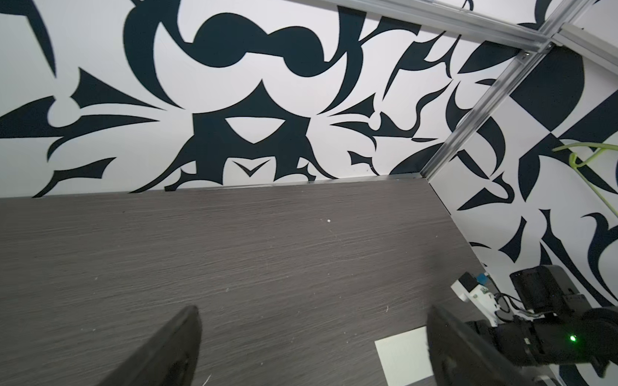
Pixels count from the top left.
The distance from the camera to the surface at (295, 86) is 46 centimeters.
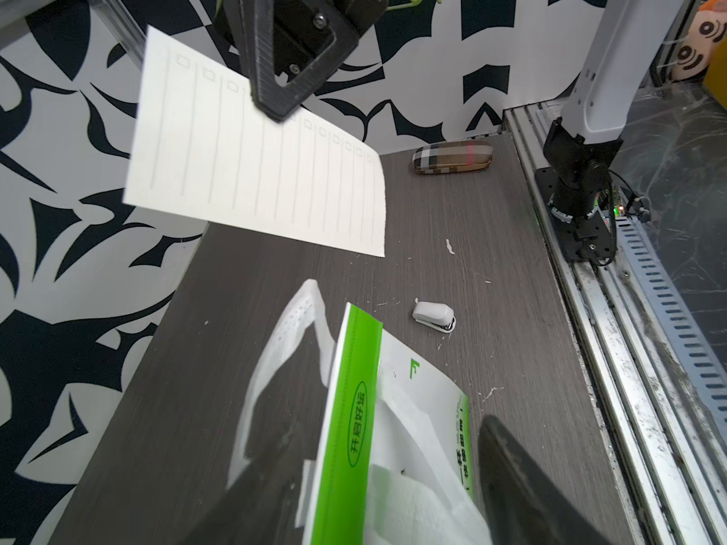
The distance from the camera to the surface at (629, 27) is 27 centimeters.
